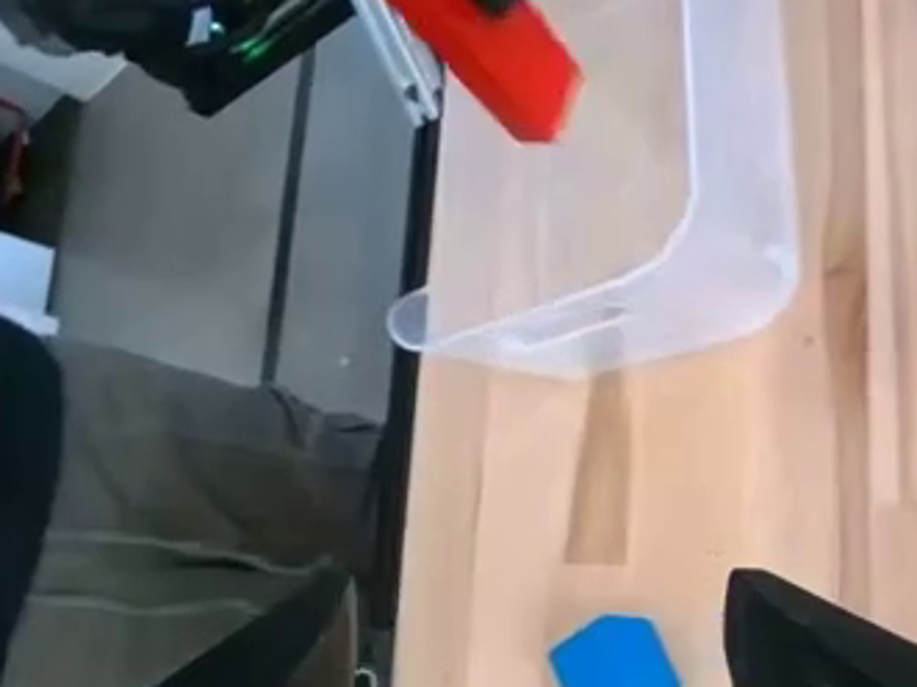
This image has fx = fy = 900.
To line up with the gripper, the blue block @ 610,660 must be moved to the left in this image.
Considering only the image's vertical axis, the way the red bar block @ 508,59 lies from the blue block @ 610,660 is up.
